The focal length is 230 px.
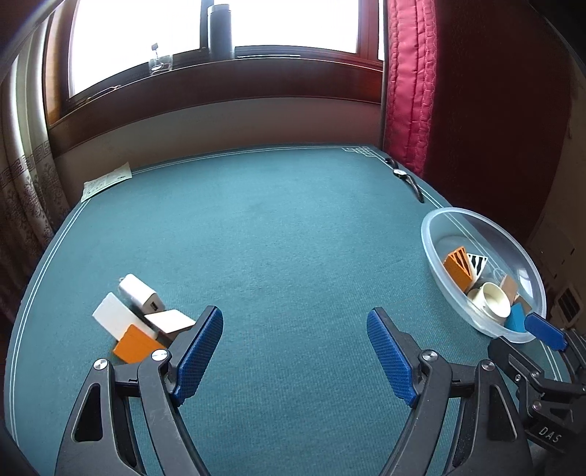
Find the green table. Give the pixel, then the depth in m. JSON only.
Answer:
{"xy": [278, 234], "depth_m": 0.270}

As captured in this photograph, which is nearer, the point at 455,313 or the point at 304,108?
the point at 455,313

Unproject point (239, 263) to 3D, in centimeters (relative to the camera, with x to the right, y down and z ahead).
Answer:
(-5.7, 1.7, 23.5)

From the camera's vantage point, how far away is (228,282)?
0.215 metres

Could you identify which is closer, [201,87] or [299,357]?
[299,357]

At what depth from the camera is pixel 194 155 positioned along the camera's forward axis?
471 mm

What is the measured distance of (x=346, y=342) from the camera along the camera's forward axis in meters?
0.173

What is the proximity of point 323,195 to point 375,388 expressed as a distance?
0.910 ft

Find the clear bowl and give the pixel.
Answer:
[435, 234]

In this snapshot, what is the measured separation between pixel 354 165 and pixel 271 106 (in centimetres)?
26.8

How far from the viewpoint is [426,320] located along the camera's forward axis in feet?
0.603

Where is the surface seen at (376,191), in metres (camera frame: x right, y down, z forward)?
(0.143, -0.096, 0.360)

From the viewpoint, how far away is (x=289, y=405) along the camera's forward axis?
13.4 cm

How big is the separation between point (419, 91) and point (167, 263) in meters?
0.556

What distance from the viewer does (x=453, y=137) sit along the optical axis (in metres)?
0.361

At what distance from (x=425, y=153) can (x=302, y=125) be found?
1.060ft

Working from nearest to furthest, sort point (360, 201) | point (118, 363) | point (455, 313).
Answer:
point (118, 363)
point (455, 313)
point (360, 201)

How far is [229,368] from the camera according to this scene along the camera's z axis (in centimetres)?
15.3

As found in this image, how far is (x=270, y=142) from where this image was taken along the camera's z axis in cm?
54.8
